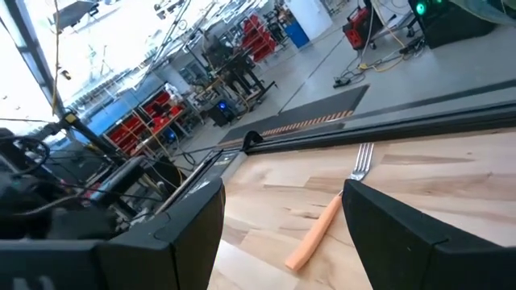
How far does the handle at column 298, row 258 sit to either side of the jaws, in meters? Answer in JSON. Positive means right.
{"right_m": 0.031}
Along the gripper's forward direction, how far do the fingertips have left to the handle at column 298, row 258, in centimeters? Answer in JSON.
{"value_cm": 14.1}
